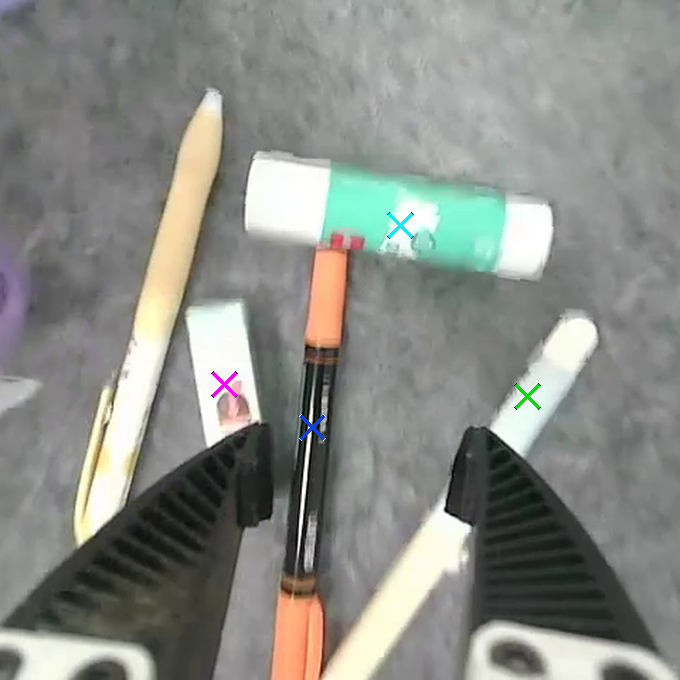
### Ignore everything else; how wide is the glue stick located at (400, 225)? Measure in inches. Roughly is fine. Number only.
1

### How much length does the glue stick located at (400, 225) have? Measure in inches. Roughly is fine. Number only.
3

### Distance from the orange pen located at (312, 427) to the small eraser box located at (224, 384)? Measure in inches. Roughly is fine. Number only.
1

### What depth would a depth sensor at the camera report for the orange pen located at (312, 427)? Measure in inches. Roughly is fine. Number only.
7

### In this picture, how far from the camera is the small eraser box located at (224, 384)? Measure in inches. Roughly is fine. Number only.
7

